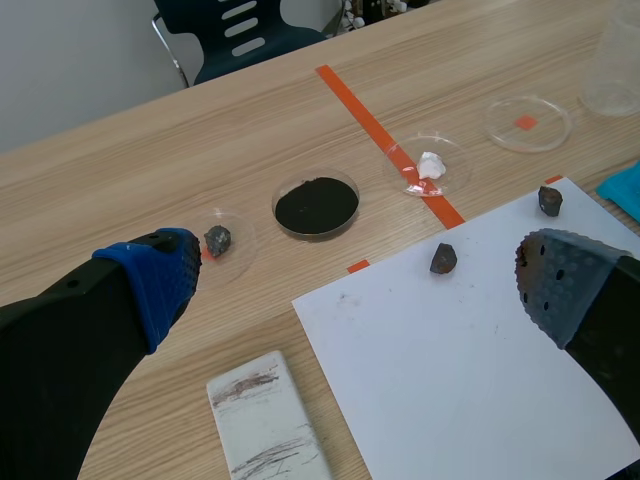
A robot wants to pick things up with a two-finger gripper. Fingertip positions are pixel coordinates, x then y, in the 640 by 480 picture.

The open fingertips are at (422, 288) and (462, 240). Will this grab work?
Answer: Yes

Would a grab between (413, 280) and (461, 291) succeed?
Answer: No

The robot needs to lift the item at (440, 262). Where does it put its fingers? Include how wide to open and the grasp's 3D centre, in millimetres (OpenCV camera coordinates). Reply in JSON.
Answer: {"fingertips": [[422, 254], [466, 272]], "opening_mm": 40, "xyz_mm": [106, 14, 343]}

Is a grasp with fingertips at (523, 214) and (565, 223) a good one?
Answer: No

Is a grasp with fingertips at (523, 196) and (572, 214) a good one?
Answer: Yes

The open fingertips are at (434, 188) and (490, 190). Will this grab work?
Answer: No

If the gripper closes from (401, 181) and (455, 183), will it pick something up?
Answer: No

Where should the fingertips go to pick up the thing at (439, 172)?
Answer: [[407, 166], [455, 171]]

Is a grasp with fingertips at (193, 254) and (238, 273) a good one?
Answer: No

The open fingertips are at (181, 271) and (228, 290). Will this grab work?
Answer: No

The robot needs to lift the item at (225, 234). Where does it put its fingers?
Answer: [[217, 222], [221, 272]]

